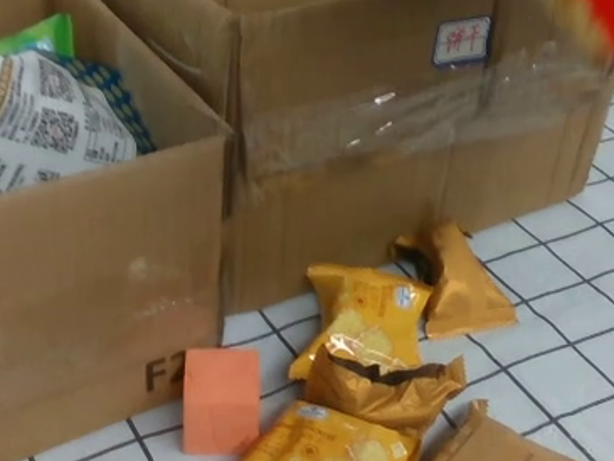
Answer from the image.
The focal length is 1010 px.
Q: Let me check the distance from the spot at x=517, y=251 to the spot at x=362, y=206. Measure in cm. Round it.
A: That's roughly 13 cm.
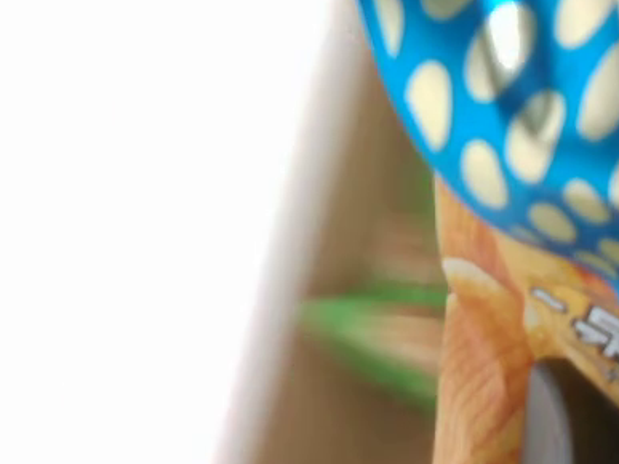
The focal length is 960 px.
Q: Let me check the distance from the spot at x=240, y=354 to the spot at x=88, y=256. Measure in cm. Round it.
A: That's roughly 9 cm.
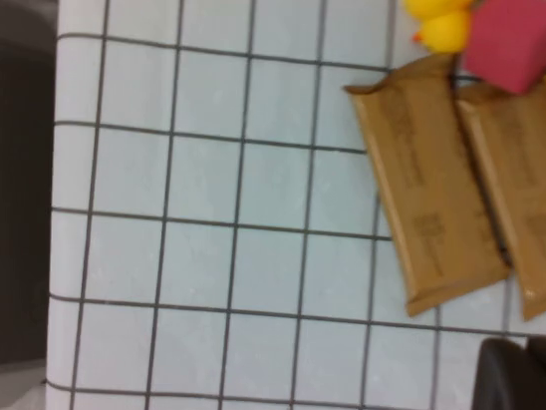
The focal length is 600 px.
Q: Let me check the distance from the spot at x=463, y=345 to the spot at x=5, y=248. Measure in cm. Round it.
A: That's roughly 37 cm.
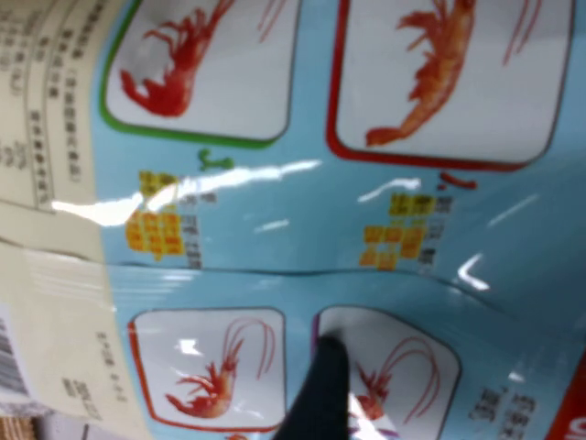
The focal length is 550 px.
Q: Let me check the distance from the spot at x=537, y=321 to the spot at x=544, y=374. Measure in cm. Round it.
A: That's roughly 1 cm.
